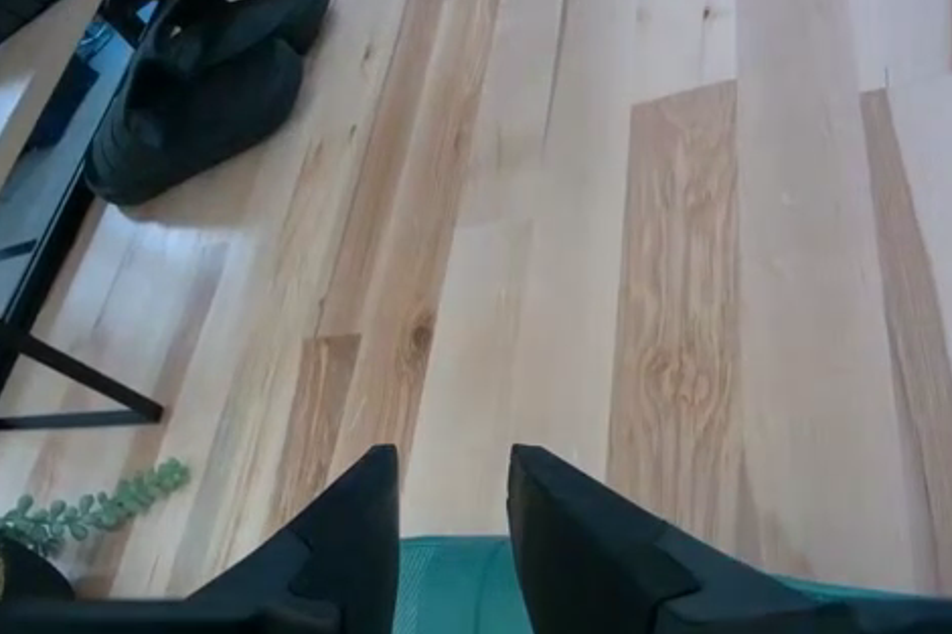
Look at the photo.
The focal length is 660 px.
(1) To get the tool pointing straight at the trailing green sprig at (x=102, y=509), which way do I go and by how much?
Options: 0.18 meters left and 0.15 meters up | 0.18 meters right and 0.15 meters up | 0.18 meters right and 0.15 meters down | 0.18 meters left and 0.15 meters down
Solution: 0.18 meters left and 0.15 meters down
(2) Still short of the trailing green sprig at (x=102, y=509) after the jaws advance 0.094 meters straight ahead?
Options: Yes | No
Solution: Yes
